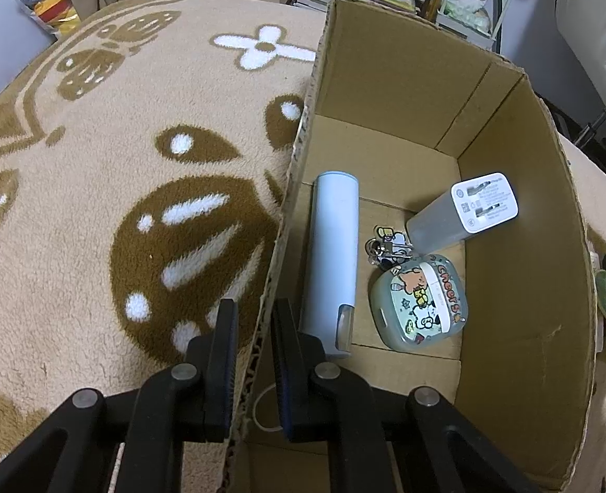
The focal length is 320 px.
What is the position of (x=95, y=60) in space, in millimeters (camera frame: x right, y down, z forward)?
(-219, -203, 254)

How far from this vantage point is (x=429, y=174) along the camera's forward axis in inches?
9.41

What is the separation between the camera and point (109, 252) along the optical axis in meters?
0.17

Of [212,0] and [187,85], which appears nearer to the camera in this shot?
[187,85]

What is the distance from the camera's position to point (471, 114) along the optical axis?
20.4 cm

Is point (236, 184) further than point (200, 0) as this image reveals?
No

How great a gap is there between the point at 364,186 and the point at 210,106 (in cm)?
13.4

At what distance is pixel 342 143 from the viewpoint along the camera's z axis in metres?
0.23

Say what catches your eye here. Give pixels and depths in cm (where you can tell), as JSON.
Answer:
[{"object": "cartoon-printed case", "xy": [417, 303], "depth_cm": 17.3}, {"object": "pale blue tube", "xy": [331, 261], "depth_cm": 16.9}, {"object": "open cardboard box", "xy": [289, 197]}, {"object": "small key ring", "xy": [387, 245]}, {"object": "white charger block", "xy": [462, 211], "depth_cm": 15.8}]

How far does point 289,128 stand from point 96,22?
14.10 inches

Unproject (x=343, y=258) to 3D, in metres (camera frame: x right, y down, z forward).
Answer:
(0.021, 0.006, 0.171)

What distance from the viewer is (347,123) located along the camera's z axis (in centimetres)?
24.3

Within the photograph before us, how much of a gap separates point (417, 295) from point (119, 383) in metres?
0.17

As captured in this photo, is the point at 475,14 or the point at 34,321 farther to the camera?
the point at 475,14

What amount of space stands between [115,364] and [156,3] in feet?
1.48

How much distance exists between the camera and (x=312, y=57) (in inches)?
10.88

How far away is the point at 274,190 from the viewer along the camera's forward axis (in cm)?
20.7

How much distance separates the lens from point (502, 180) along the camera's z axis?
168mm
